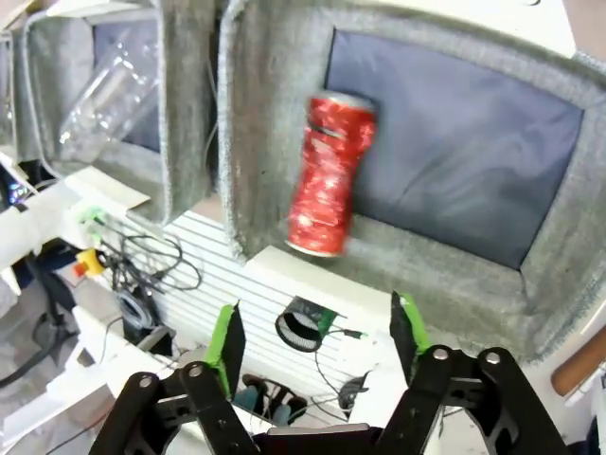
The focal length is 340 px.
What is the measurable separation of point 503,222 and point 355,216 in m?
0.135

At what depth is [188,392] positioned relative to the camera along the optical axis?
9.2 cm

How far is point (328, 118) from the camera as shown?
0.808ft

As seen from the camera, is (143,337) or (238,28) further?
(143,337)

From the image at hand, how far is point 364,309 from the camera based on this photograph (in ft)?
0.852

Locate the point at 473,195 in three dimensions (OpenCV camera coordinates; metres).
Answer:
(0.143, -0.032, 0.265)

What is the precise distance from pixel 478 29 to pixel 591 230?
0.171 meters

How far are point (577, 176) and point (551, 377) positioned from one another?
1516mm

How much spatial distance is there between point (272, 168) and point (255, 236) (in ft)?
0.206

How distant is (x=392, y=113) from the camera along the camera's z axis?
0.263 m

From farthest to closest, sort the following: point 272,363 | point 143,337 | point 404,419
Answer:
point 143,337, point 272,363, point 404,419

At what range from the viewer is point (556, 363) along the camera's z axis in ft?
3.798

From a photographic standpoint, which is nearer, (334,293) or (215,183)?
(334,293)

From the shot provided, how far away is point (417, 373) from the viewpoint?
9.6 cm

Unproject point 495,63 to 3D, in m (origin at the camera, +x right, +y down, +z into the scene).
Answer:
(0.141, -0.125, 0.205)

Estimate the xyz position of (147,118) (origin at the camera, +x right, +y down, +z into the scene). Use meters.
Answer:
(-0.188, -0.138, 0.371)

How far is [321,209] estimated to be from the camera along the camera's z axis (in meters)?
0.277

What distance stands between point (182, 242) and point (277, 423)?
45.7 cm

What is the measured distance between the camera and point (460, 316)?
0.872 feet

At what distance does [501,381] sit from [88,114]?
45.9cm

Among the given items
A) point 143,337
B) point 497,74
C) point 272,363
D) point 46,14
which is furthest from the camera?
point 143,337

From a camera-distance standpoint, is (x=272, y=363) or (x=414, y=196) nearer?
(x=414, y=196)

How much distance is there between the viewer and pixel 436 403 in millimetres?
82
